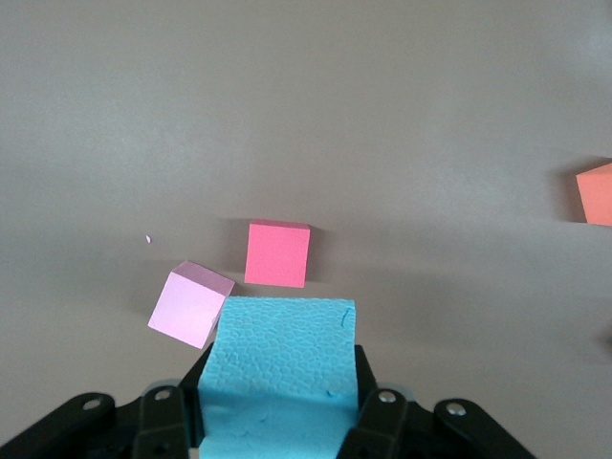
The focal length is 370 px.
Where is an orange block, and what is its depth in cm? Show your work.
Position in the image: (597, 193)
Endpoints: (593, 168), (593, 224)
Span in pixels = 224 - 168 = 56 px
True span ≈ 6.5 cm
Depth = focal length * true span / span in pixels = 370 * 6.5 / 56 = 42.9 cm
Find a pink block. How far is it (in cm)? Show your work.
Position in the image: (189, 303)
Endpoints: (174, 337), (206, 269)
Span in pixels = sqrt((206 - 174)^2 + (337 - 269)^2) = 75 px
True span ≈ 7.9 cm
Depth = focal length * true span / span in pixels = 370 * 7.9 / 75 = 39.0 cm
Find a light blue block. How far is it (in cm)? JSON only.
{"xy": [284, 363], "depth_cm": 13.2}
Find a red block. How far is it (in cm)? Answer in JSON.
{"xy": [276, 253], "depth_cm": 37.1}
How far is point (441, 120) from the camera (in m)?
0.423
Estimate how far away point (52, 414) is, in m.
0.102
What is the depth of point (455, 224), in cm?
43.9
